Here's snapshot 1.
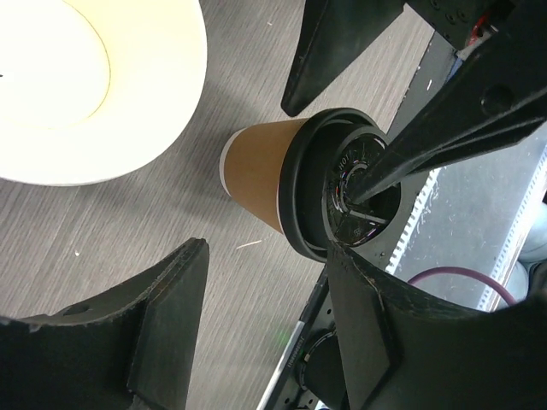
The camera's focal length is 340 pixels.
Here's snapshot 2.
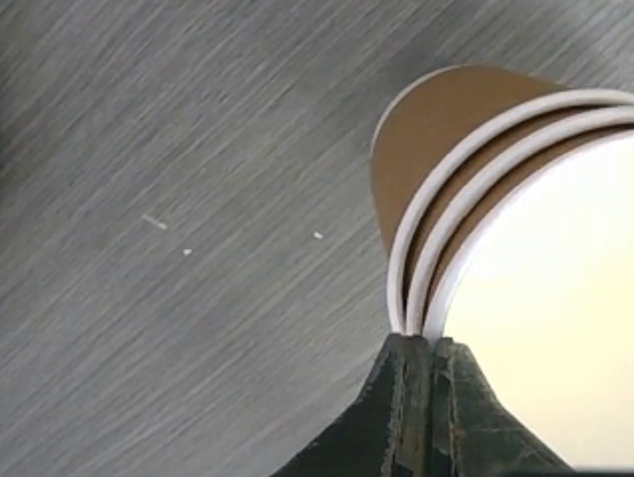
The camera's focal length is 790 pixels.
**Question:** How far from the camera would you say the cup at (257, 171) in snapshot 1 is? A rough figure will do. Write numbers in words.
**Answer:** nineteen centimetres

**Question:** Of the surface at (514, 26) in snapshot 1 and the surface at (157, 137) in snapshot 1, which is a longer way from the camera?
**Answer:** the surface at (157, 137) in snapshot 1

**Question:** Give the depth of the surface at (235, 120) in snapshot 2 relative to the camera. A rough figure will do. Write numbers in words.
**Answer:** thirty-one centimetres

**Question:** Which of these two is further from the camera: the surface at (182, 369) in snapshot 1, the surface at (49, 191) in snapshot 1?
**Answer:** the surface at (49, 191) in snapshot 1

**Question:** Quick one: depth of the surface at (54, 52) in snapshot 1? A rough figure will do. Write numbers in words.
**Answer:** sixteen centimetres

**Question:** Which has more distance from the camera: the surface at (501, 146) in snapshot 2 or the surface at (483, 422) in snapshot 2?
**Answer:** the surface at (501, 146) in snapshot 2

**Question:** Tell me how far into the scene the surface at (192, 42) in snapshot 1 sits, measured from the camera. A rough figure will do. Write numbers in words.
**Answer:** eleven centimetres

